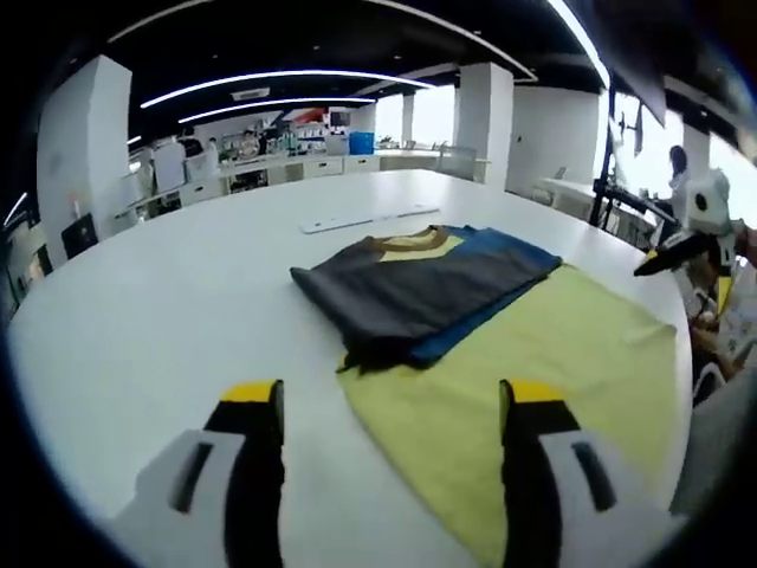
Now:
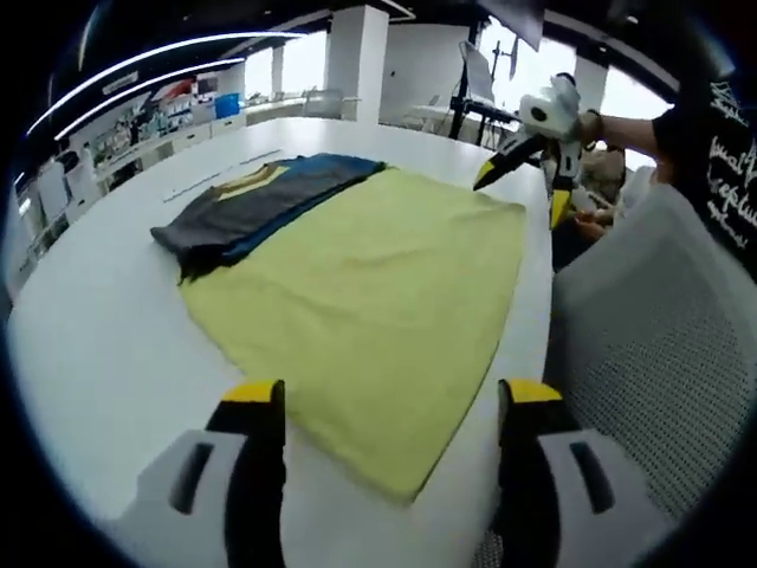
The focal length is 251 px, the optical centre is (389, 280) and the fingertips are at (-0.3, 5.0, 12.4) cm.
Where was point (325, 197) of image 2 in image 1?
[517, 294]
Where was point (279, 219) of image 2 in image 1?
[475, 316]
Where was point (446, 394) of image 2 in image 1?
out of view
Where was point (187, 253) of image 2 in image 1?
[367, 340]
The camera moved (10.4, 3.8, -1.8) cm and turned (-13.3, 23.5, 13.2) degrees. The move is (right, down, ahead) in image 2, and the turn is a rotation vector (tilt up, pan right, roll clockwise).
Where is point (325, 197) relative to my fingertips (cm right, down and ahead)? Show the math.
In image 1: (517, 294)
Lens distortion: too large to triangulate
Depth ≈ 29.9 cm
Right of the camera ≈ -8.0 cm
Down from the camera ≈ -10.6 cm
Offset = (right, down, depth) - fingertips = (-8.0, -10.6, 29.9) - (-0.3, 5.0, 12.4) = (-7.7, -15.6, 17.5) cm
Between the fingers? no
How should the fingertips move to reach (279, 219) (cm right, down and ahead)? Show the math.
In image 1: (475, 316)
Lens distortion: too large to triangulate
Depth ≈ 25.4 cm
Right of the camera ≈ -12.2 cm
Down from the camera ≈ -6.8 cm
Offset = (right, down, depth) - fingertips = (-12.2, -6.8, 25.4) - (-0.3, 5.0, 12.4) = (-11.9, -11.8, 13.0) cm
Between the fingers? no
